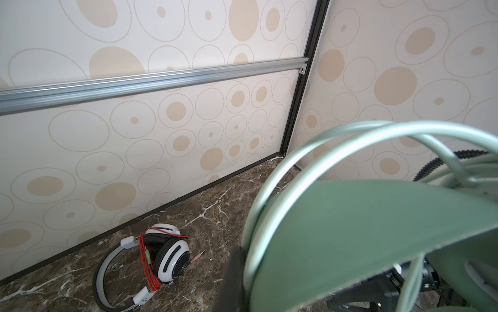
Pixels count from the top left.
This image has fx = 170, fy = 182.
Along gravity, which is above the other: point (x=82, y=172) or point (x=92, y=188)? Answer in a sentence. Point (x=82, y=172) is higher.
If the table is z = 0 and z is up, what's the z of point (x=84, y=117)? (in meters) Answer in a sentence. Its height is 0.346 metres.
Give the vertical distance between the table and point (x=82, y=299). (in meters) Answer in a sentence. It's 0.000 metres up.
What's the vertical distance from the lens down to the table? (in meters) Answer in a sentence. The camera is at 0.574 metres.
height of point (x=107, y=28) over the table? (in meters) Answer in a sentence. It's 0.509 metres up.
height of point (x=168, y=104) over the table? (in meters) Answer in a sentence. Its height is 0.341 metres.
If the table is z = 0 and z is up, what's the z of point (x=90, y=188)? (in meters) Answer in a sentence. It's 0.157 metres up.
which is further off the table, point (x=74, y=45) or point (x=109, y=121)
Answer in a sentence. It's point (x=74, y=45).
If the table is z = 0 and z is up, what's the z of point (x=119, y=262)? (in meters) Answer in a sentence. Its height is 0.000 metres.
